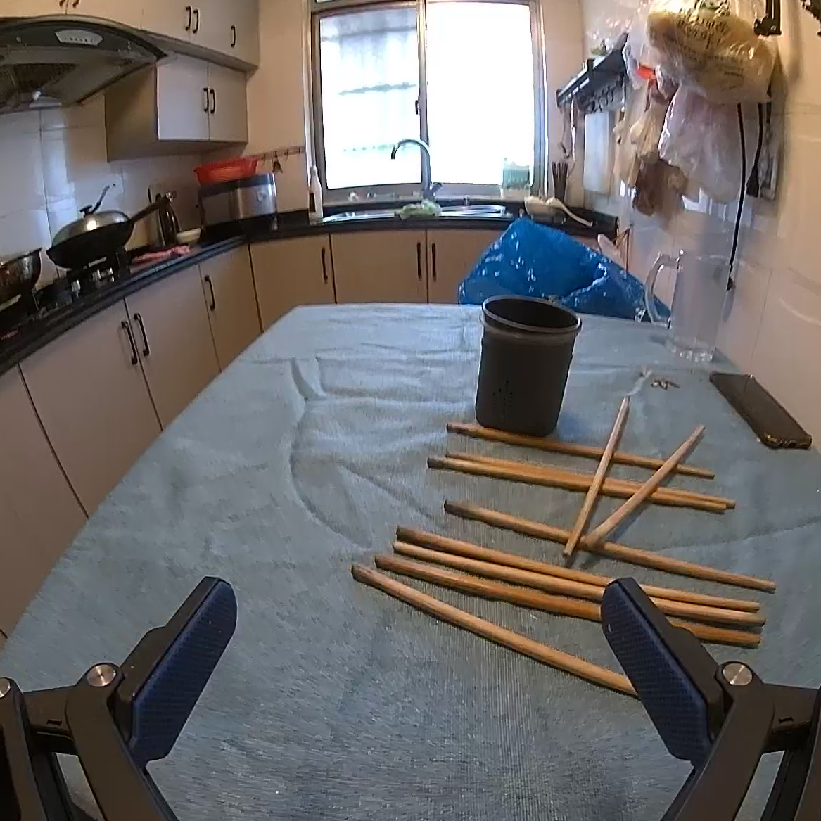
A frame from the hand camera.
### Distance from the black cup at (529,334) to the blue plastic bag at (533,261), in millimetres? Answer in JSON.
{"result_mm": 669}

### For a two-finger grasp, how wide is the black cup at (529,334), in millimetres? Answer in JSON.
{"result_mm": 71}

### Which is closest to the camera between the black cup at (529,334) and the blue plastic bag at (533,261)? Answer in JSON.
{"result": "black cup"}

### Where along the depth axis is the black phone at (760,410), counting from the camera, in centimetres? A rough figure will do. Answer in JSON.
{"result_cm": 39}

